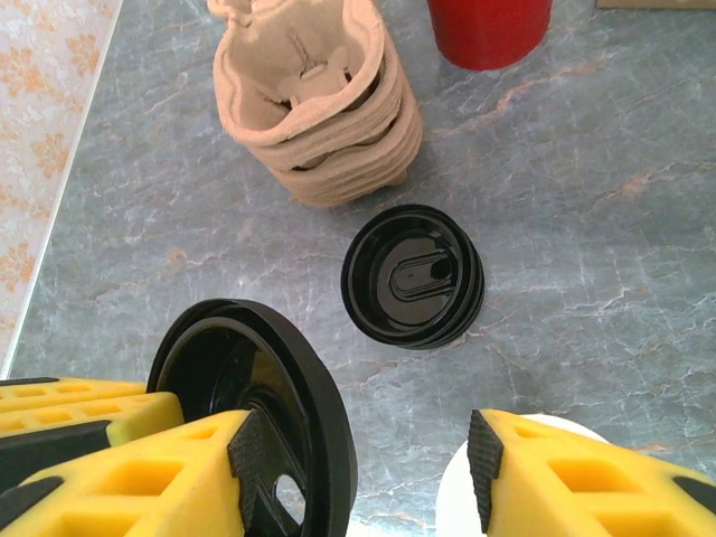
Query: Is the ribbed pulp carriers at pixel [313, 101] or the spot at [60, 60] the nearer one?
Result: The ribbed pulp carriers at pixel [313, 101] are nearer.
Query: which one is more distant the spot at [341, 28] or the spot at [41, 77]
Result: The spot at [41, 77] is further.
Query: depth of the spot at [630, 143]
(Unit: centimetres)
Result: Maybe 30.4 centimetres.
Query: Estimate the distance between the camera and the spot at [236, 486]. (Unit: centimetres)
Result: Looks like 7.9 centimetres.
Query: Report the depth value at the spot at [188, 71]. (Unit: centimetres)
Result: That's 45.7 centimetres.
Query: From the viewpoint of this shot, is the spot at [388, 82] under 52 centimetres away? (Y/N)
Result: Y
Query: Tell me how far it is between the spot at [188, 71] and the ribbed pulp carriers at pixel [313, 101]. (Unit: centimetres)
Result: Around 29.5 centimetres, point to point.
